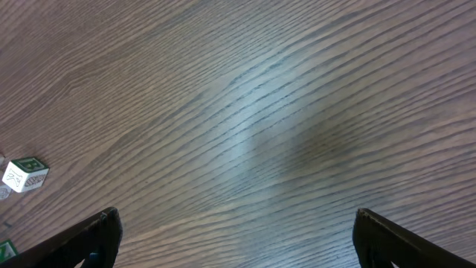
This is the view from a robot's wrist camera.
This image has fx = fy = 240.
To bring the tool in line with the block at [27, 170], nudge it left.
The forward distance from the fingertips along the gripper's axis to the block at [27, 170] is 17.4 cm.
